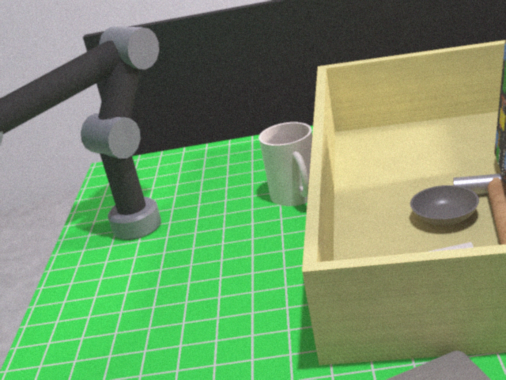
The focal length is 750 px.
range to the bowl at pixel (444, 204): 101 centimeters
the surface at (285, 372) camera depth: 79 centimeters
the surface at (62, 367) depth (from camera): 87 centimeters
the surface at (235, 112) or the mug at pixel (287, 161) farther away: the surface at (235, 112)
